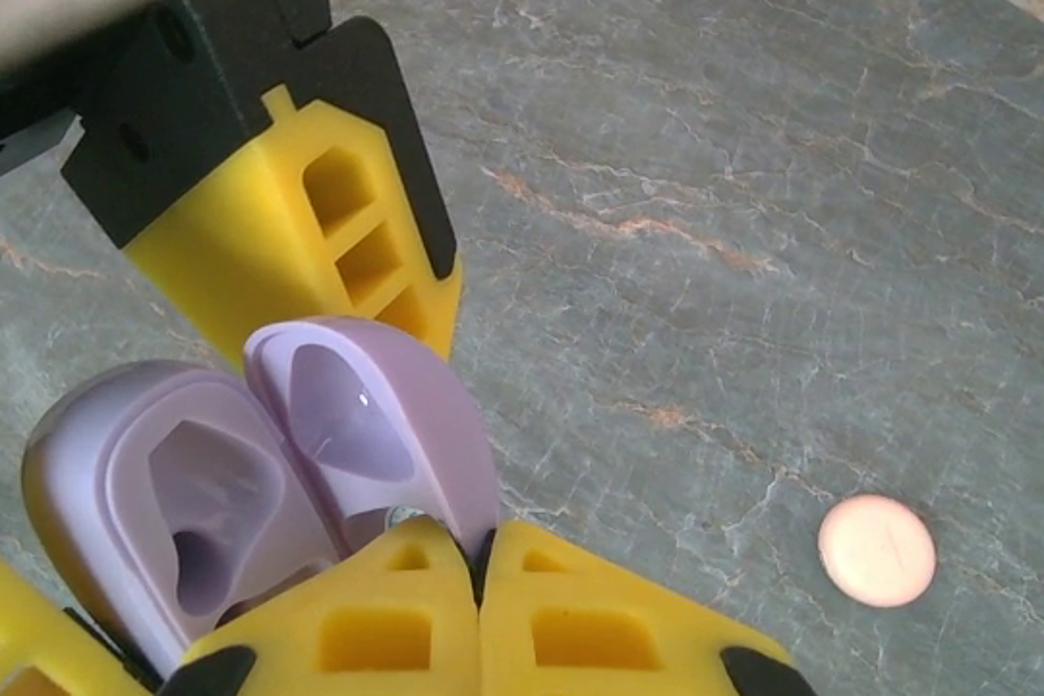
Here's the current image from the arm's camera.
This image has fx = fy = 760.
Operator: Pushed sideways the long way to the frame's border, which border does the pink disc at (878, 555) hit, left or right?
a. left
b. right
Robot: a.
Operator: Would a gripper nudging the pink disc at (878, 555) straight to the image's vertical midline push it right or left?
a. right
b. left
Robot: b.
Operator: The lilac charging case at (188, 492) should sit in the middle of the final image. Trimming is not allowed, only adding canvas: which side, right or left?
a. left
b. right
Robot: a.
